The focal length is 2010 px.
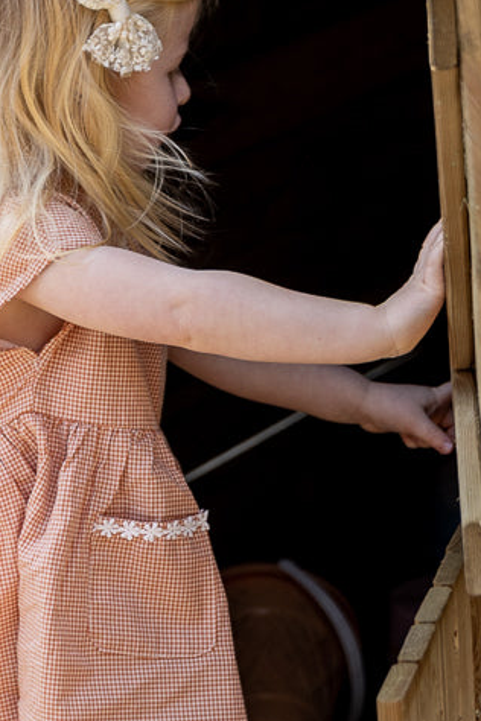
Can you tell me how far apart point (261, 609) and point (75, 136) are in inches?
54.9

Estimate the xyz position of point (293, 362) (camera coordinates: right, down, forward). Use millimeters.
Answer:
(70, 3, 2689)

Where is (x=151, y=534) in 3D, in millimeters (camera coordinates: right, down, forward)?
(-118, 230, 2696)

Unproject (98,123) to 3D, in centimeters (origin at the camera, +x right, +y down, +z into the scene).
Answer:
(-18, -30, 255)

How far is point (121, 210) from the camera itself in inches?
103

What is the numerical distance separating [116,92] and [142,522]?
0.57 m

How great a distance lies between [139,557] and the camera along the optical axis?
2702mm

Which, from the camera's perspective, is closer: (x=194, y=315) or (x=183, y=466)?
(x=194, y=315)

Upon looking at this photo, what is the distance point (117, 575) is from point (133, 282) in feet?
1.45

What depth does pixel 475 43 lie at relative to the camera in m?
1.96

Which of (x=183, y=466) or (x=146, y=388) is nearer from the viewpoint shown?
(x=146, y=388)

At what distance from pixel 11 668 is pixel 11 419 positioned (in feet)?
1.09

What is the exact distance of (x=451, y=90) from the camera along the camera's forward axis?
2066mm

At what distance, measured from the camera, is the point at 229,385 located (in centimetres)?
291

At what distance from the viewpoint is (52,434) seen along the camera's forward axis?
106 inches

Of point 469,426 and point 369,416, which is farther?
point 369,416

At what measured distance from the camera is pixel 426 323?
2314 mm

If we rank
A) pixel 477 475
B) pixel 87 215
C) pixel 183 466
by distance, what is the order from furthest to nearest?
1. pixel 183 466
2. pixel 87 215
3. pixel 477 475

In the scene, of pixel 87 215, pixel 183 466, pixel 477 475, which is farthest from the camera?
pixel 183 466

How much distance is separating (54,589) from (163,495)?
20 centimetres

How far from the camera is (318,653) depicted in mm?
3738

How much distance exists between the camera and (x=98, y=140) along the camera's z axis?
256cm

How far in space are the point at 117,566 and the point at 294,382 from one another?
37cm
